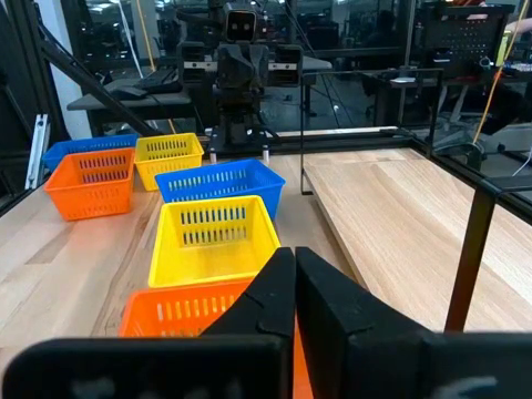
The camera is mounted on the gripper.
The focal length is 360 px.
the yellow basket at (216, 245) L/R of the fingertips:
Left
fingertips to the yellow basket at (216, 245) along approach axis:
12 inches
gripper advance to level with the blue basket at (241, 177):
16 inches
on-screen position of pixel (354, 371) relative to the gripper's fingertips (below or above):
Below
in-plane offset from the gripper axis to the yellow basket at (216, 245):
Left: 3 inches, down: 6 inches
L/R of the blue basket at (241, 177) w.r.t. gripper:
Left
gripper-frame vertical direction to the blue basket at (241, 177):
Down
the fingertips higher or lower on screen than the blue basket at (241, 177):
Lower
